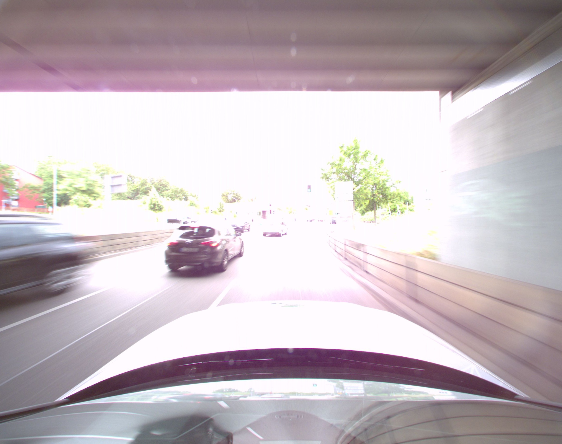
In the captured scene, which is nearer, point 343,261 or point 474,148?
point 474,148

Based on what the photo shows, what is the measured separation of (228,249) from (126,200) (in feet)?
276

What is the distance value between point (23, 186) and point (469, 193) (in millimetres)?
91704

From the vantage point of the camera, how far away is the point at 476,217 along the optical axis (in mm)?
5036

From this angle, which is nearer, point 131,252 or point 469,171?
point 469,171

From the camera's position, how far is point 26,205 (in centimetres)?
6033

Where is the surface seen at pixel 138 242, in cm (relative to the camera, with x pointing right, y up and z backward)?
(-760, -110, -1090)

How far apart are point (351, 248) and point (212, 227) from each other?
180 inches

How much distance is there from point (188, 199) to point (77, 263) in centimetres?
8092

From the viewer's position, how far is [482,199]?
4890 millimetres

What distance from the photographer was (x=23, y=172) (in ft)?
197

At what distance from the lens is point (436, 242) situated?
20.8 feet

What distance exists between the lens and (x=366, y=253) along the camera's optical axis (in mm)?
5797

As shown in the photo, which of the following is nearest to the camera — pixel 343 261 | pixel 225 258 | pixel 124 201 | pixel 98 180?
pixel 225 258

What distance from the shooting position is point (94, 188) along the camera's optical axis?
17.8 metres

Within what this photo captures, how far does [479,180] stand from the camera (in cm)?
497

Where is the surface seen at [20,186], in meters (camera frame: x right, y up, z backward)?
(-74.74, 9.50, -59.46)

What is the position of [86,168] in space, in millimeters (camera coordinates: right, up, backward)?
(-16759, 4366, -17787)

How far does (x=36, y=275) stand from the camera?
401 centimetres

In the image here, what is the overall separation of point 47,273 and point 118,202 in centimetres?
6874

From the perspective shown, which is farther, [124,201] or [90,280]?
[124,201]

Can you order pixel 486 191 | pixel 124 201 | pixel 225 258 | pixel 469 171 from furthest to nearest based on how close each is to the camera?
pixel 124 201 → pixel 225 258 → pixel 469 171 → pixel 486 191

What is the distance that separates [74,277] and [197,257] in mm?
2613
